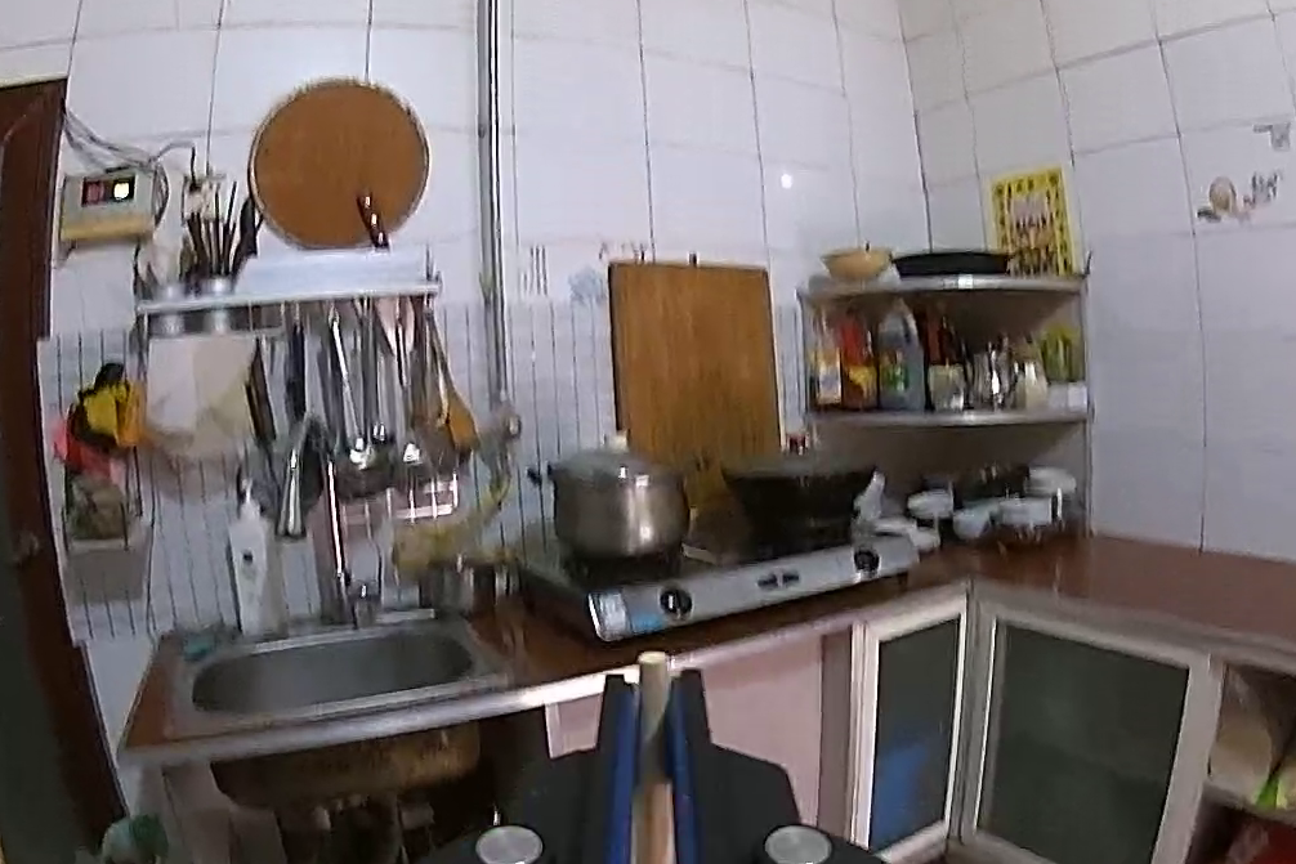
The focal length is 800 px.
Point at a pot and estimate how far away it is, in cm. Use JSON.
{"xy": [619, 504], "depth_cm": 133.2}
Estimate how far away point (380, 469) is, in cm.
141.7
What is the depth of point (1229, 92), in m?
1.27
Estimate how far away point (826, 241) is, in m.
2.00
